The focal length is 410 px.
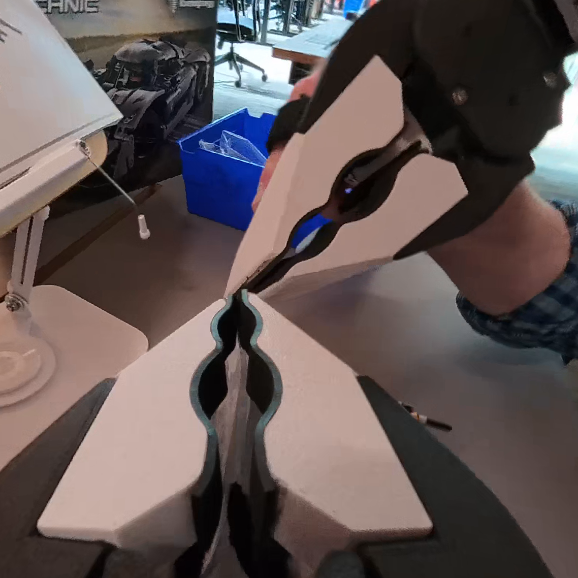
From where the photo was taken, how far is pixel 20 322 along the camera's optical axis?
374mm

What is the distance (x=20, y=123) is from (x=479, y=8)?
277 mm

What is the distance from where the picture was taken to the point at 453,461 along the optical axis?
2.97 inches

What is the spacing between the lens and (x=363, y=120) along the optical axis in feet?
0.54

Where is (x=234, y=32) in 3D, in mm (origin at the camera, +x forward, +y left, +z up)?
(4124, 568, 2323)

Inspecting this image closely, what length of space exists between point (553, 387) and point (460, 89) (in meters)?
0.40

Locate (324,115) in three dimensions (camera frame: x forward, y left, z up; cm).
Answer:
(15.9, -1.0, 6.0)

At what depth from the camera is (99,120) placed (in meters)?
0.36

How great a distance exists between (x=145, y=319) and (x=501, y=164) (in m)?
0.35

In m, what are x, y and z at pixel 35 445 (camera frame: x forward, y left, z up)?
(0.069, 0.049, -0.030)

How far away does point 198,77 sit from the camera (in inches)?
26.41

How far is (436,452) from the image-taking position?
0.08 metres

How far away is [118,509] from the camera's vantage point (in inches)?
2.32

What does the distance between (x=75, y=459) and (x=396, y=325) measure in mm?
456

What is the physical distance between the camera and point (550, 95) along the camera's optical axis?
0.19 meters

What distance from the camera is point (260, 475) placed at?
0.224 feet
